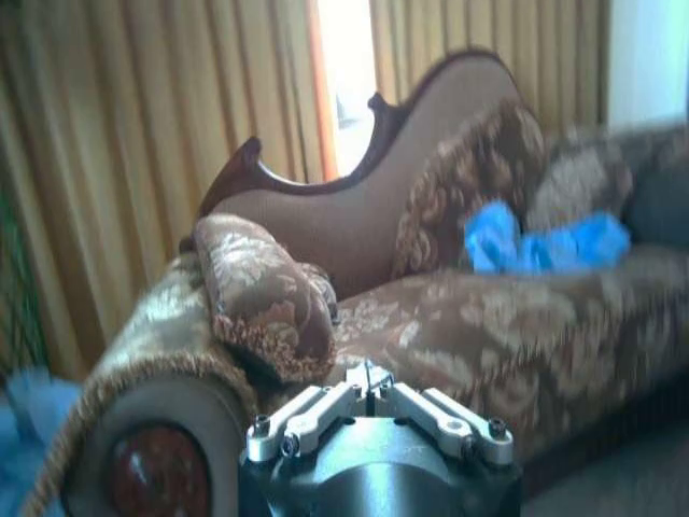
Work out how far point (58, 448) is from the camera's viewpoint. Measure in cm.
53.0 centimeters

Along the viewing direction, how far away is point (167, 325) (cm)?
73.3 centimeters

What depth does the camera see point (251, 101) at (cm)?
197.6 centimeters

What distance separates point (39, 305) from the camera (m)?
1.755 meters

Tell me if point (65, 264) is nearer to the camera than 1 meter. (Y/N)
N

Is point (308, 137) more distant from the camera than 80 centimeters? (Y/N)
Y

